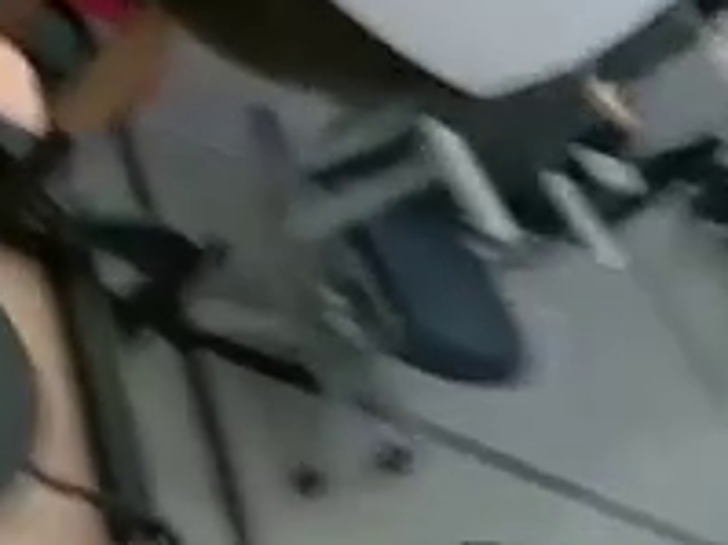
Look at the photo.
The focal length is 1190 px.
> How far is the point at column 371, row 345 located from the point at column 199, row 177, in metres?
~0.80 m.
> 1.1 m: is the point at column 290, row 206 farther than that from the camera? Return a boolean.
True
> Give the depth of the point at column 64, row 393 relative to the camera. (in metres)
~0.52 m.
> How far is the point at column 199, row 177 from me, looking through this camera, in metres?
~2.74 m.
